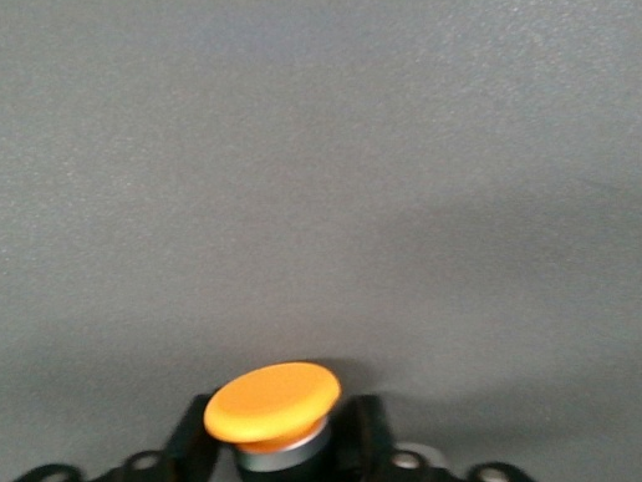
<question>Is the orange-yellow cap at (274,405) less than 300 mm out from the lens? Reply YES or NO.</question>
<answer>YES</answer>
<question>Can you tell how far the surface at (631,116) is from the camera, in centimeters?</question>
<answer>14.9 cm</answer>
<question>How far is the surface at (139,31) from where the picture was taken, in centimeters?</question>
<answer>15.1 cm</answer>
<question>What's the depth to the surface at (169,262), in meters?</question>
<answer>0.157 m</answer>
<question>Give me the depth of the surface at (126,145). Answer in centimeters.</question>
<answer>15.5 cm</answer>
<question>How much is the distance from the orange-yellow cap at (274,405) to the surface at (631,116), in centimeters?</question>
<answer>13.7 cm</answer>
